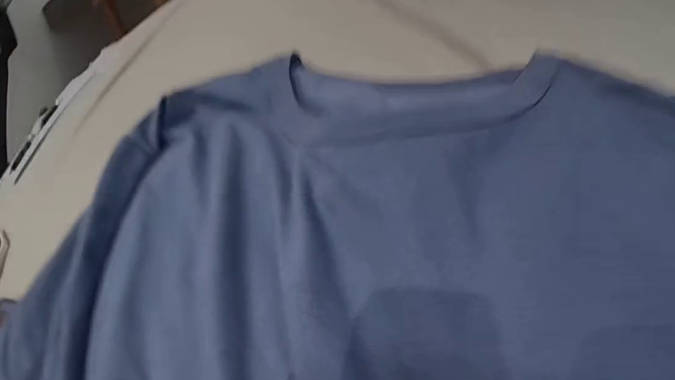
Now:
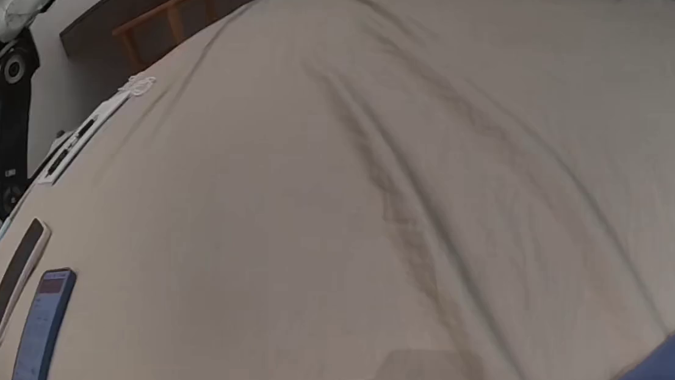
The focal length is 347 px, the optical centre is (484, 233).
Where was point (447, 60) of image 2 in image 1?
[459, 28]
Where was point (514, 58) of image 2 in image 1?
[541, 30]
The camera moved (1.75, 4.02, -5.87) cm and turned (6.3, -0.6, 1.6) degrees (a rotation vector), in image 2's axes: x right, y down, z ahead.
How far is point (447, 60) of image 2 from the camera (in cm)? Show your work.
Match in image 1: (459, 28)
Lens distortion: too large to triangulate
Depth ≈ 35.7 cm
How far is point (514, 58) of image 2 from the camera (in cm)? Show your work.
Match in image 1: (541, 30)
Lens distortion: too large to triangulate
Depth ≈ 36.9 cm
